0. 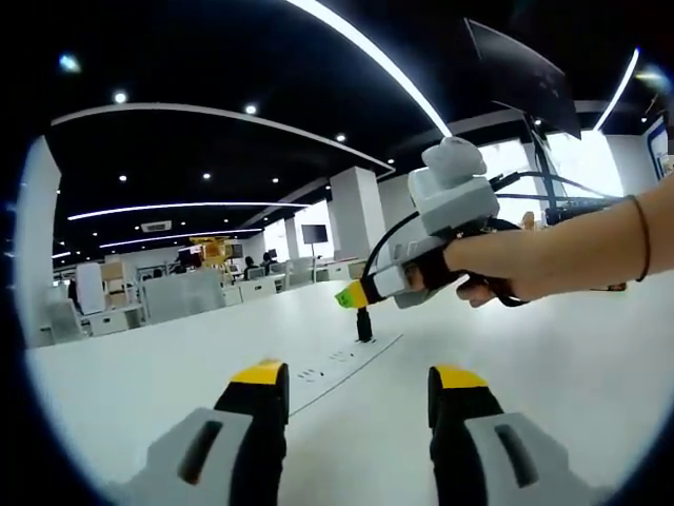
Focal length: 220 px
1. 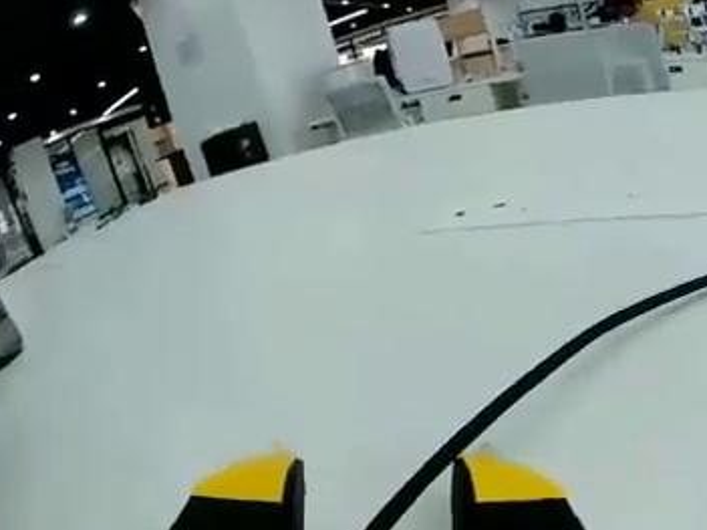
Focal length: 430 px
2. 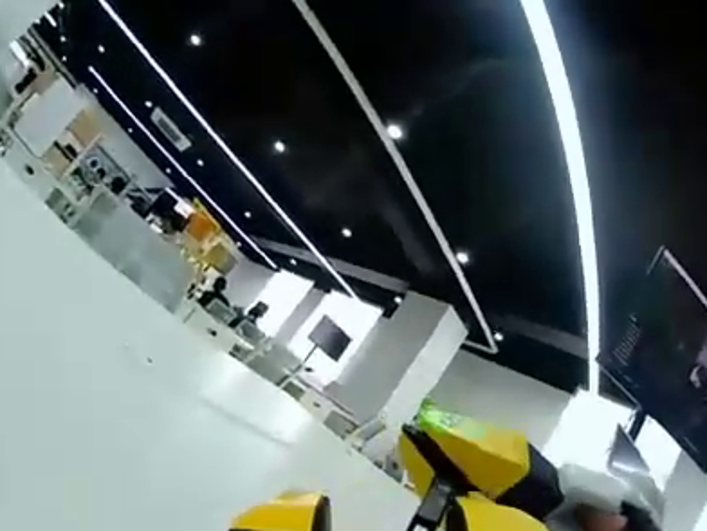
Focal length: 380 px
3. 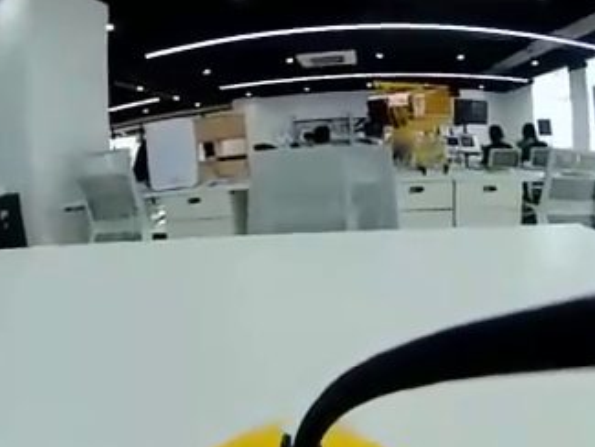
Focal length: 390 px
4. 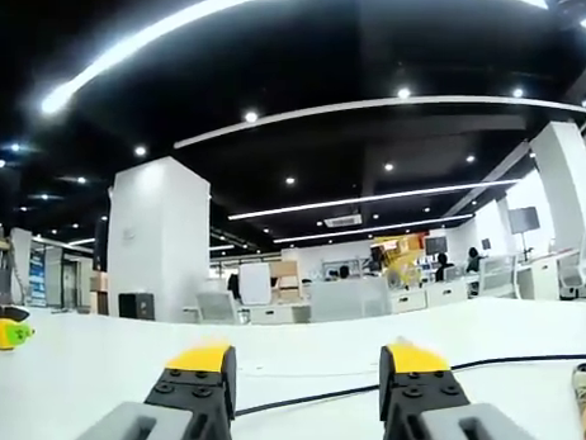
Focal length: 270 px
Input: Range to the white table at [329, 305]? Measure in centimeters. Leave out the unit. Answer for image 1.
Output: 28
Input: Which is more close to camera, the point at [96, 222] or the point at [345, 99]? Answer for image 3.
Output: point at [96, 222]
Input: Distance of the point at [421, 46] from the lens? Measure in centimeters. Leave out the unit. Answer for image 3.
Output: 506
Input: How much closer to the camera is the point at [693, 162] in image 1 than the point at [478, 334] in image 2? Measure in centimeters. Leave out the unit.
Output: 474
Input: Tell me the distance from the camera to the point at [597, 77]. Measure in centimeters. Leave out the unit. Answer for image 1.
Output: 105
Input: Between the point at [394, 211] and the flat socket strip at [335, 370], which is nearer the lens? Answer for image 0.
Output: flat socket strip at [335, 370]
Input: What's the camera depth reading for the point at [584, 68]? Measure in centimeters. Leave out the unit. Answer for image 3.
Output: 468
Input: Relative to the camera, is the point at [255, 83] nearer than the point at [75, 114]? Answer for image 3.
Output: no
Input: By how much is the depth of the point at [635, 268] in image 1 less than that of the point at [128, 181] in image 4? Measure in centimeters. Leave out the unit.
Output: 280
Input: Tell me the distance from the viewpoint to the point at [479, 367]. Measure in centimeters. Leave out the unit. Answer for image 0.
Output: 15
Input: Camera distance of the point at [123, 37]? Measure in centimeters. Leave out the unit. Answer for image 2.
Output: 386
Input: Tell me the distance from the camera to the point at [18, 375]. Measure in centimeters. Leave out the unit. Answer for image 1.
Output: 33
